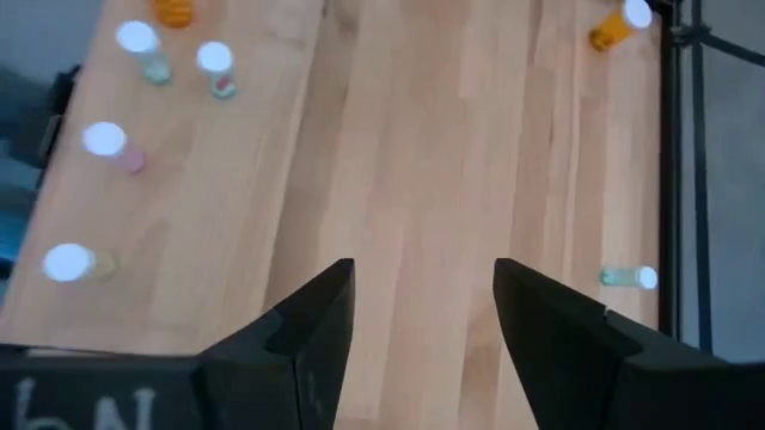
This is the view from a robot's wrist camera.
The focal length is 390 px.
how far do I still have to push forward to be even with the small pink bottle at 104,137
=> 0.191 meters
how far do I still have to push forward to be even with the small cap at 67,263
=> 0.141 meters
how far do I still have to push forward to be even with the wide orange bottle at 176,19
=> 0.309 meters
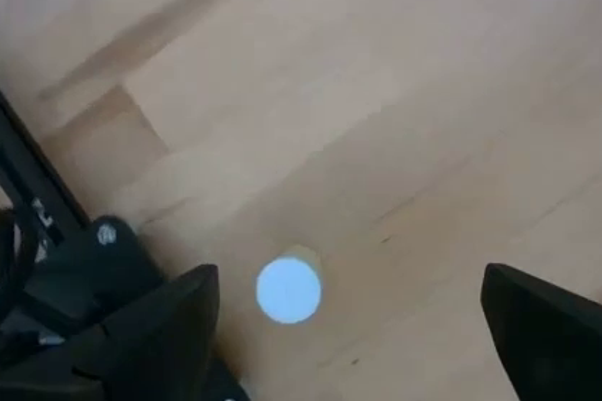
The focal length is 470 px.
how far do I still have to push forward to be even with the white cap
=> 0.070 meters
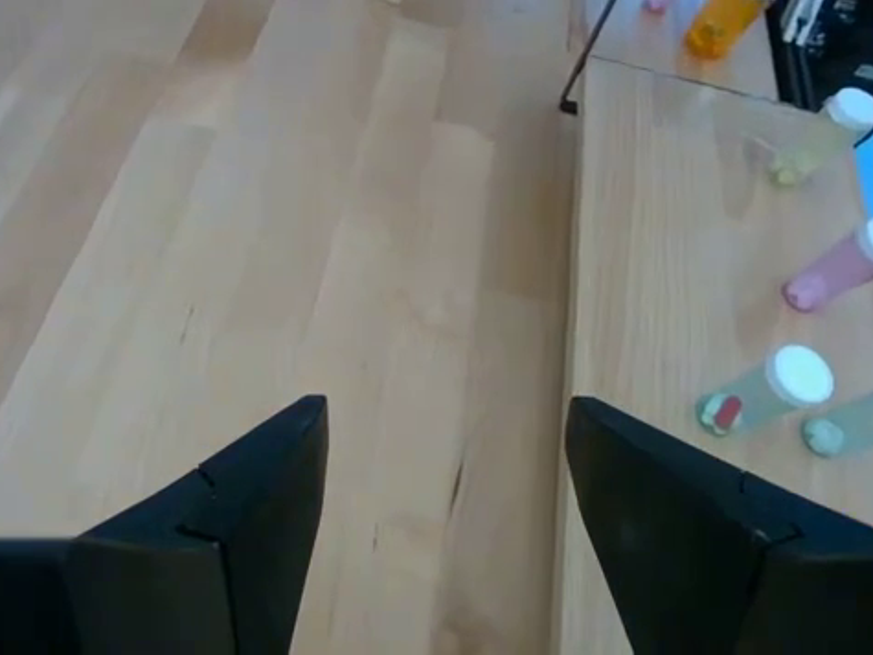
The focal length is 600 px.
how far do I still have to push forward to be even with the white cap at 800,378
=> 0.133 meters
